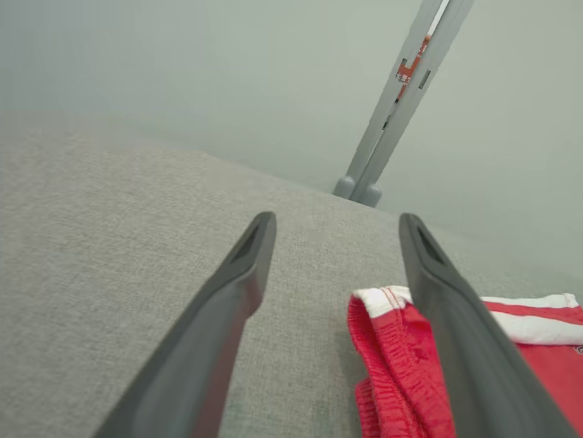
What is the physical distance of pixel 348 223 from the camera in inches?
12.61

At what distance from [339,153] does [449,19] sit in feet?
1.012

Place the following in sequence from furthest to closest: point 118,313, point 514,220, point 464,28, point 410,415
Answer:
1. point 514,220
2. point 464,28
3. point 118,313
4. point 410,415

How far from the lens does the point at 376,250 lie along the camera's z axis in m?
0.295

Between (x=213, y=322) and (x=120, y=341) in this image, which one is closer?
(x=213, y=322)

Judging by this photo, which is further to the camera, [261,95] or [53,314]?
[261,95]

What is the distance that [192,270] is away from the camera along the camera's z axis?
0.221m

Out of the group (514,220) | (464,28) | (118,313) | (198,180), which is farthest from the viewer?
(514,220)

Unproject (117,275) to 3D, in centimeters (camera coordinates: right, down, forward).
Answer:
(-10.7, 3.5, 20.5)

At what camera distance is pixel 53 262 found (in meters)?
0.201

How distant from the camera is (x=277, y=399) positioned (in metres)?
0.171

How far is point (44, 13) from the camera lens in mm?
547

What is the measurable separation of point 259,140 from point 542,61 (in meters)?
0.558

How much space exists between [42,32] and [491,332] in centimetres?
78.4

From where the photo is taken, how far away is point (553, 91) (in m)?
0.520

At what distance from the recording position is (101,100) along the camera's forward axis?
63.4cm

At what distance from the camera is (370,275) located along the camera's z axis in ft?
0.861

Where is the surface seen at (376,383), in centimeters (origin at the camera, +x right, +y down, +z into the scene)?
(4.3, 8.4, 15.6)

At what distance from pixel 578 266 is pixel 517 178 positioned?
405 mm

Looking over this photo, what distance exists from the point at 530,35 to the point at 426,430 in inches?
25.23

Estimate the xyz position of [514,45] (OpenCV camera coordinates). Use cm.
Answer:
(39.2, -30.7, 48.5)

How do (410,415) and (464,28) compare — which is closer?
(410,415)

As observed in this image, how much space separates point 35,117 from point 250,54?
34.8 centimetres
